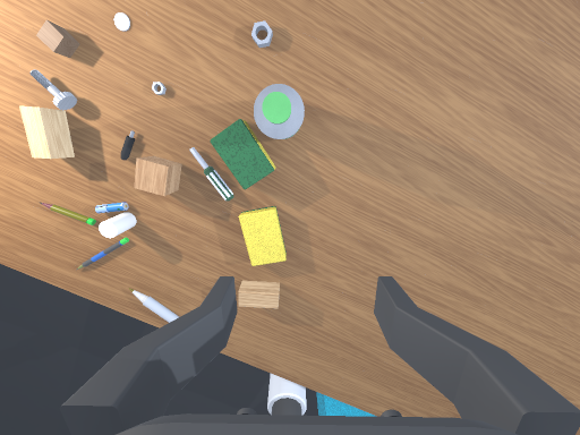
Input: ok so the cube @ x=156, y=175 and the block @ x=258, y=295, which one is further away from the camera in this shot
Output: the block
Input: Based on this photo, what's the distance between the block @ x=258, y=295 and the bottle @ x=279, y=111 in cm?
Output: 31.4 centimeters
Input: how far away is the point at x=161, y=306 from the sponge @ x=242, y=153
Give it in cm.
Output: 35.1 centimeters
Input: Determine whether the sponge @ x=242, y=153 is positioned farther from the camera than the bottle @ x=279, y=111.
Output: yes
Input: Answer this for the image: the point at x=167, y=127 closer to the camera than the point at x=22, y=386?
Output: yes
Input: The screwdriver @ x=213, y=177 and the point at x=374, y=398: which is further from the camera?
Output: the point at x=374, y=398
